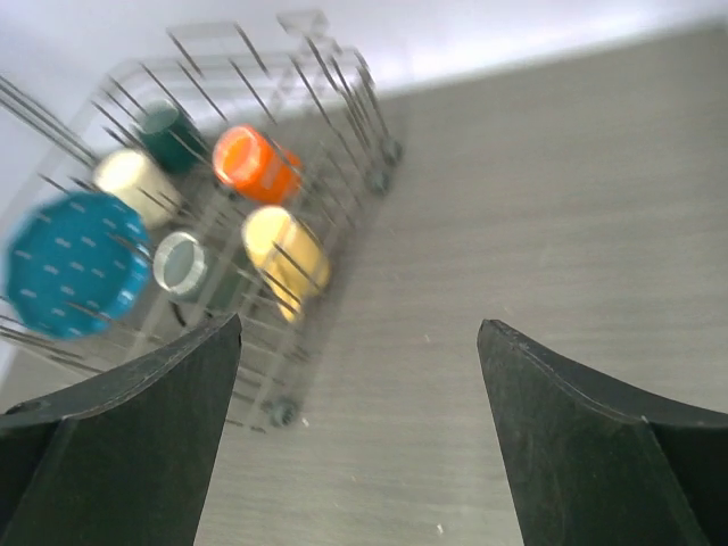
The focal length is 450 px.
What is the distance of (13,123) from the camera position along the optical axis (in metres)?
0.851

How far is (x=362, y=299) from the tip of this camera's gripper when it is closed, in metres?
0.412

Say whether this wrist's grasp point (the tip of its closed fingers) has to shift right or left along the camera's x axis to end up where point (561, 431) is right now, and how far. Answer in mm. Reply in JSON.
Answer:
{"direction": "right", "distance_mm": 41}

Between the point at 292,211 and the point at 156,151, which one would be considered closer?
the point at 292,211

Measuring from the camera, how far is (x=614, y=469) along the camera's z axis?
0.223 ft

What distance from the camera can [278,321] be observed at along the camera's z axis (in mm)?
588

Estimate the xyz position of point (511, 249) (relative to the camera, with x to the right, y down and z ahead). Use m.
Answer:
(0.170, -0.027, 0.520)

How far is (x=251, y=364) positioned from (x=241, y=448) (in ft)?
0.337

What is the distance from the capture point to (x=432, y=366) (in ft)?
1.622

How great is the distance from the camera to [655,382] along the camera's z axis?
41.4 centimetres

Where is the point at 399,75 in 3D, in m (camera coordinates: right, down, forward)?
(0.054, -0.312, 0.704)

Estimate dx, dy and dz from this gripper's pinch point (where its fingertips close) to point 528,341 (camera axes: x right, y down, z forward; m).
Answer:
(0.044, 0.000, -0.036)

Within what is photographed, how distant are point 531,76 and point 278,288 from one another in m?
0.459

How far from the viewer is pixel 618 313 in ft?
1.479

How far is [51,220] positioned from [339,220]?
35.0 centimetres

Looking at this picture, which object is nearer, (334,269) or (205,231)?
(334,269)

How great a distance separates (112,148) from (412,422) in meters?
0.882

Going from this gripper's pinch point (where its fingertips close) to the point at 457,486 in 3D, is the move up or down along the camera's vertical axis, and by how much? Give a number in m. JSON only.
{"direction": "down", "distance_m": 0.192}

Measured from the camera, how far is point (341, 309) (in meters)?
0.565

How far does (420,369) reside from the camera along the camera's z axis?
0.498 metres

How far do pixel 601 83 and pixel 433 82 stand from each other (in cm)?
23.3

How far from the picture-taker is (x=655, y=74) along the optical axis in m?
0.553

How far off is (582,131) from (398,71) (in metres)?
0.302

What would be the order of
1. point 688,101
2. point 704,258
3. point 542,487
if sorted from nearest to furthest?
point 542,487, point 704,258, point 688,101

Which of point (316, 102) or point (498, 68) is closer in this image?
point (498, 68)

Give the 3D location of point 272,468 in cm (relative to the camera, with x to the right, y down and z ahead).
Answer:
(-10.7, 22.5, 51.0)

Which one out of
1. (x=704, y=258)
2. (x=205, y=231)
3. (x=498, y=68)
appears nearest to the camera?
(x=704, y=258)
